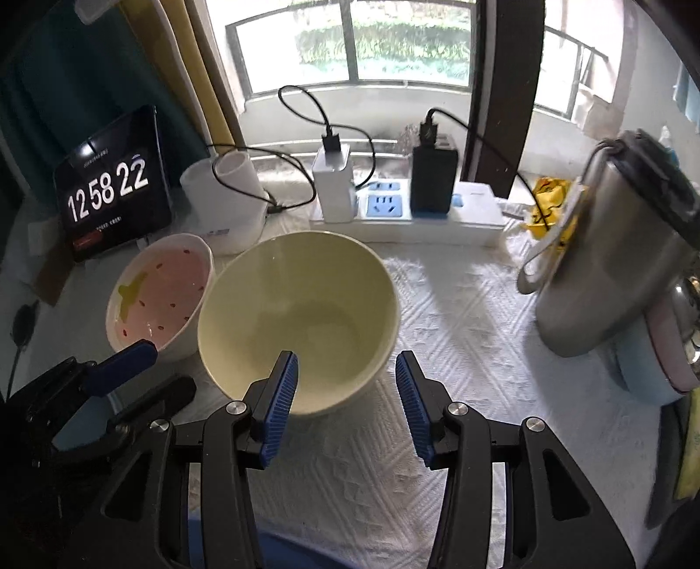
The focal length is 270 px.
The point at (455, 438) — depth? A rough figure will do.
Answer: 7 centimeters.
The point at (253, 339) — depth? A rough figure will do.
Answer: 18 centimeters.
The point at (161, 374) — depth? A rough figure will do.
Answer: 19 centimeters.
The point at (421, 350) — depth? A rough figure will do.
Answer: 19 centimeters.
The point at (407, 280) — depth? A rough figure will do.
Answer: 22 centimeters.
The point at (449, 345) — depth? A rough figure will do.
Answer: 19 centimeters.
